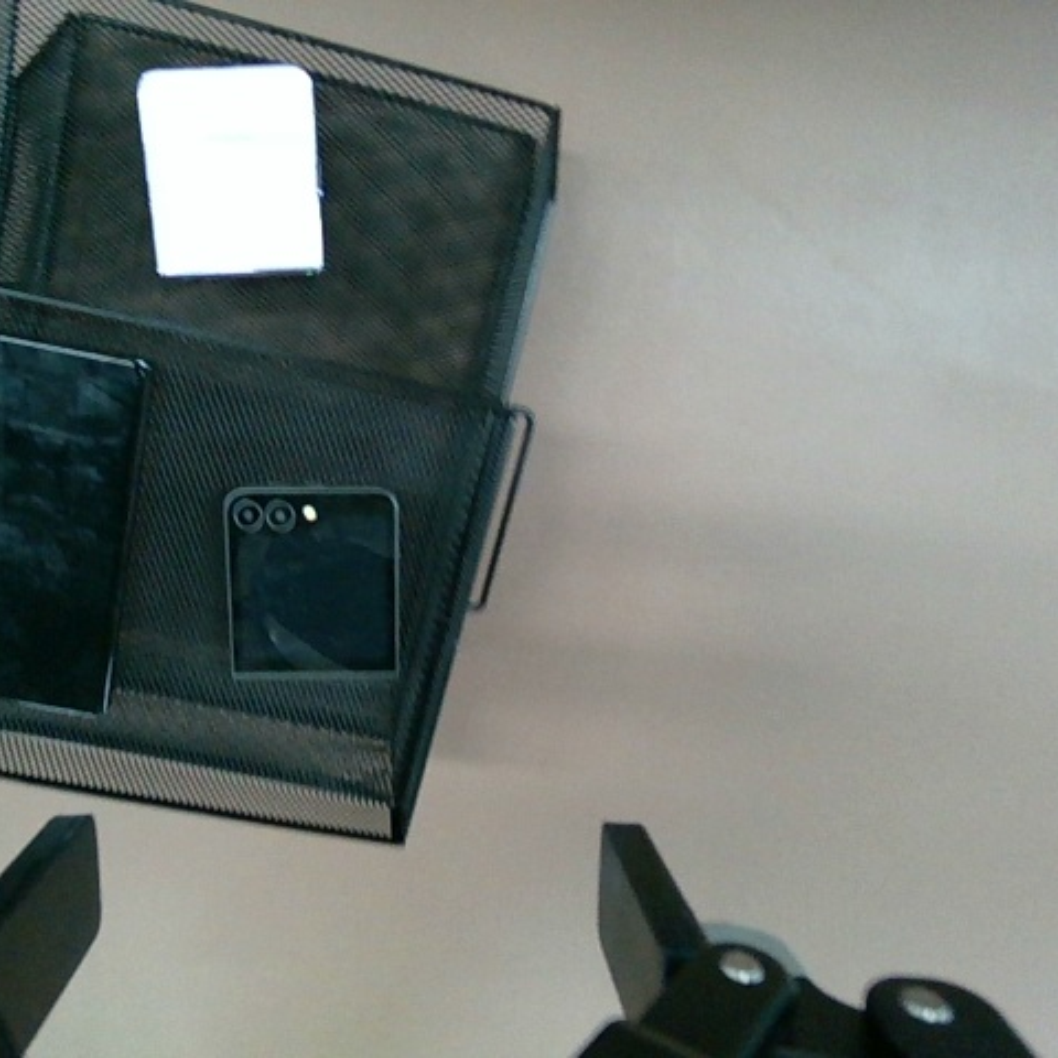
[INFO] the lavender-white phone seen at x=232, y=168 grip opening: 8.5 centimetres
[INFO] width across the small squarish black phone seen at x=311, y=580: 7.1 centimetres
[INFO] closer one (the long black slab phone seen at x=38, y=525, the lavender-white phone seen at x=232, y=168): the long black slab phone
